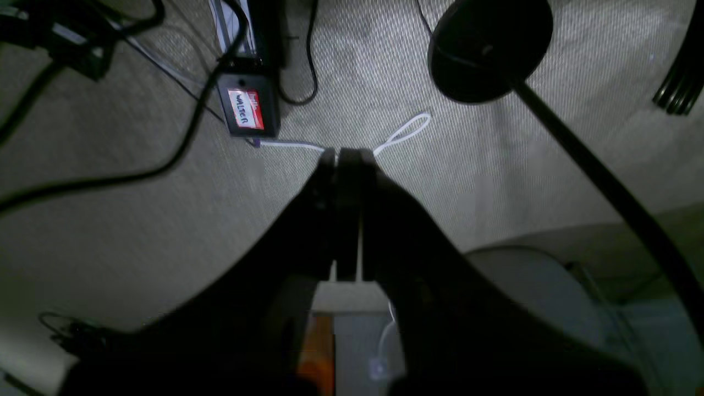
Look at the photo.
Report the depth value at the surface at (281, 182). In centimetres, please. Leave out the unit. 75.2
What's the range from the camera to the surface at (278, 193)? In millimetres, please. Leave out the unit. 779
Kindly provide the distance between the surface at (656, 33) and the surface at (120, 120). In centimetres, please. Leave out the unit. 104.0
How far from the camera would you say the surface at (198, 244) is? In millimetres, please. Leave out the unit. 907
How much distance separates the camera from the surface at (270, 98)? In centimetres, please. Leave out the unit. 51.3
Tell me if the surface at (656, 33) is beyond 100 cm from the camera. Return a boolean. False
